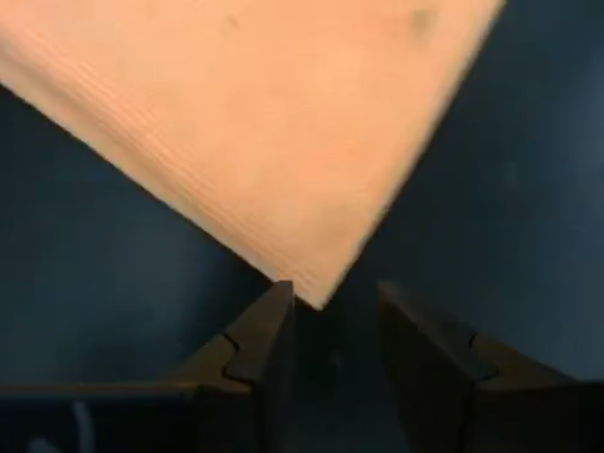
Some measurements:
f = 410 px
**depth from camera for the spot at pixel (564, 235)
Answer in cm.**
15.6cm

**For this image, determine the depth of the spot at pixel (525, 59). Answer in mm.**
166mm

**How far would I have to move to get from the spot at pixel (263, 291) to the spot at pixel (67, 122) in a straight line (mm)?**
82mm

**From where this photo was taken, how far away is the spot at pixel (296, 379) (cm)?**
13.1cm

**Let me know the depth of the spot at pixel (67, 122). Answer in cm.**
12.8cm

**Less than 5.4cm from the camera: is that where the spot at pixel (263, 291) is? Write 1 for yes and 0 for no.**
0

